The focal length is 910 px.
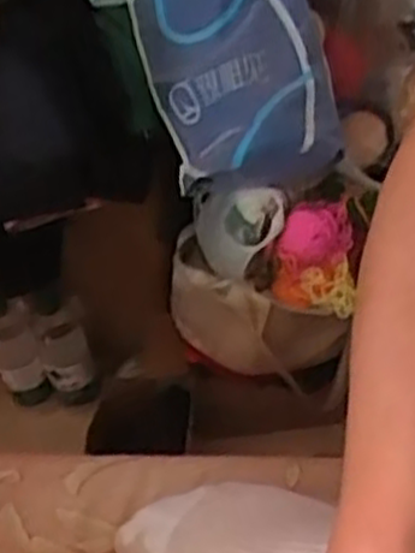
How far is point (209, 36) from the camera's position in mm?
928

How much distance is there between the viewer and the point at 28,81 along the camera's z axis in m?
0.909

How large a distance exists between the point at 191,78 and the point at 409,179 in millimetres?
560

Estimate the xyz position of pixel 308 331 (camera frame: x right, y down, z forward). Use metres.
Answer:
(0.116, 0.063, 1.039)

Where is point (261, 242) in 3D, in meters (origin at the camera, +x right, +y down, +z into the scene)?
(0.054, -0.034, 0.910)

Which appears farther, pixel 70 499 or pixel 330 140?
pixel 330 140

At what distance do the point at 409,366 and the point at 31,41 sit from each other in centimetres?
65.6

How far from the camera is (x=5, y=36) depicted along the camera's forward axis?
35.38 inches

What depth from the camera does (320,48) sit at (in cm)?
95.6

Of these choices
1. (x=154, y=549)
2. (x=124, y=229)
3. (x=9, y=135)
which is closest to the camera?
(x=154, y=549)

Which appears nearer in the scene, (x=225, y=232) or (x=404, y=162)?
(x=404, y=162)

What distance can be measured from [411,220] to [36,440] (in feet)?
3.847

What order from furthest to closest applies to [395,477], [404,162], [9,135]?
[9,135]
[404,162]
[395,477]

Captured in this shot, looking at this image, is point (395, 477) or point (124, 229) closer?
point (395, 477)

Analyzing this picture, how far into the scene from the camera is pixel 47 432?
146.2cm

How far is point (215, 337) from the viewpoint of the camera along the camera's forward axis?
41.43 inches

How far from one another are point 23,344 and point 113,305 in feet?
0.433

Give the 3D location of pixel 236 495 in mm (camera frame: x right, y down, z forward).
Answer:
(18, 139, 567)

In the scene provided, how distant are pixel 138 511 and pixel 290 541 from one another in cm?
11.2

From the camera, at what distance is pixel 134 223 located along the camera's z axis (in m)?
1.066

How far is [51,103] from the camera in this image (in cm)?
91.9

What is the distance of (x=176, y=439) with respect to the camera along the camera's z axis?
42.63 inches

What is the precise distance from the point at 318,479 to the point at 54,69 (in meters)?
0.529
